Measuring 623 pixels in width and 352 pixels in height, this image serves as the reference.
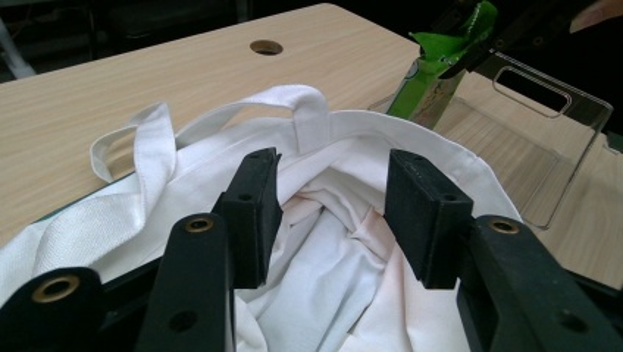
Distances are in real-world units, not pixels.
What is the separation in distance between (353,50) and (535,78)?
25.8 cm

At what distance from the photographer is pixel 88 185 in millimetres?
265

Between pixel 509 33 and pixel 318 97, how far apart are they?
14.1cm

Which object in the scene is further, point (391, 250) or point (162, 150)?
point (391, 250)

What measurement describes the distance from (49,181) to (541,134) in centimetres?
55.1

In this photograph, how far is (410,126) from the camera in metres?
0.211

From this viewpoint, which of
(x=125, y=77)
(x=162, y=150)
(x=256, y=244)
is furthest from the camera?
(x=125, y=77)

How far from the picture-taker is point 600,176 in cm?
38.4

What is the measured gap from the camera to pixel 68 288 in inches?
2.34

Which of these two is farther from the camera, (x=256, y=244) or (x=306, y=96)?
(x=306, y=96)

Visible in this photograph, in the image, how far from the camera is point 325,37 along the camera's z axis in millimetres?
534

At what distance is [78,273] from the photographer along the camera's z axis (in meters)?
0.062

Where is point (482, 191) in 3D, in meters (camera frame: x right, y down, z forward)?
(0.110, 0.010, 0.201)

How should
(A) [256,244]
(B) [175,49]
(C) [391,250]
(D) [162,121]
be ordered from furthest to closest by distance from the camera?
(B) [175,49]
(C) [391,250]
(D) [162,121]
(A) [256,244]

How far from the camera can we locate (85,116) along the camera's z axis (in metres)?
0.319

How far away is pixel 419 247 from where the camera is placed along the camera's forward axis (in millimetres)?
86

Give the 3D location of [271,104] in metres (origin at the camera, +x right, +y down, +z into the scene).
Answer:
(-0.023, -0.041, 0.186)

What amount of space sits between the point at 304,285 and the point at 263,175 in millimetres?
146

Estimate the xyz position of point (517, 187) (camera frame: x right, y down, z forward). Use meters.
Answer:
(0.229, 0.013, 0.348)

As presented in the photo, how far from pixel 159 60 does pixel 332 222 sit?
319 millimetres

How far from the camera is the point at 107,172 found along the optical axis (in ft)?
0.875

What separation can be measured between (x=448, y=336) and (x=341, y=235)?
3.91 inches

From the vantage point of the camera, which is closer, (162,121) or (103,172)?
(162,121)
